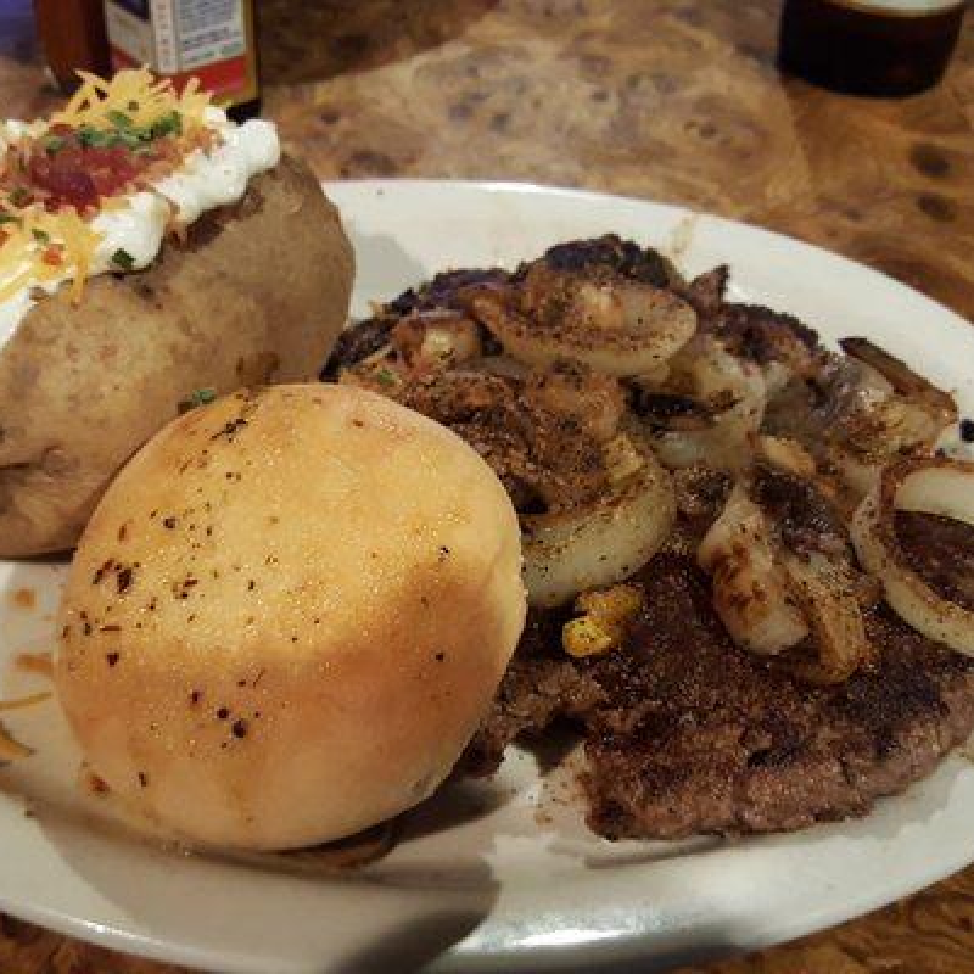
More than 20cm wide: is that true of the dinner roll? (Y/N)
N.

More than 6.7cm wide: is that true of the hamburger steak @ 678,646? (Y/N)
Y.

